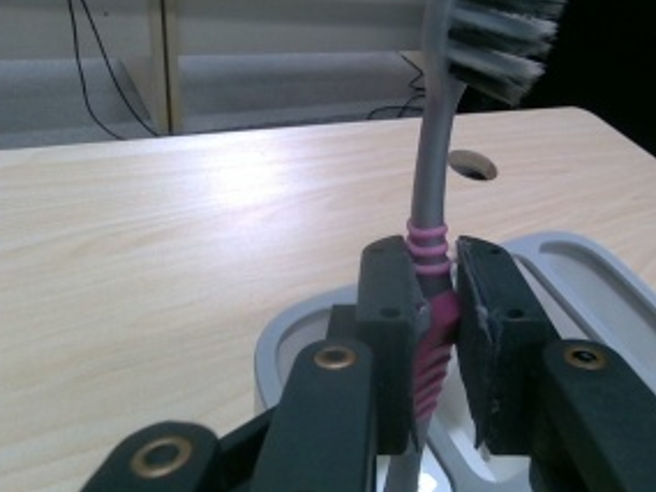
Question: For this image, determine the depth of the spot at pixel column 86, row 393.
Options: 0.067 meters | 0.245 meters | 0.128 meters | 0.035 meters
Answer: 0.245 meters

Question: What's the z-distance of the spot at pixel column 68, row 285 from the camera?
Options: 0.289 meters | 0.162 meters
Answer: 0.289 meters

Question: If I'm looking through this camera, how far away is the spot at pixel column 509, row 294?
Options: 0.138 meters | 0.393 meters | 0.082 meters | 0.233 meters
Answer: 0.082 meters

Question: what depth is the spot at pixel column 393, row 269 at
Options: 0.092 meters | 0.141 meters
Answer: 0.092 meters

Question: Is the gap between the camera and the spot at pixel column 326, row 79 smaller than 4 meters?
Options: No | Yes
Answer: Yes

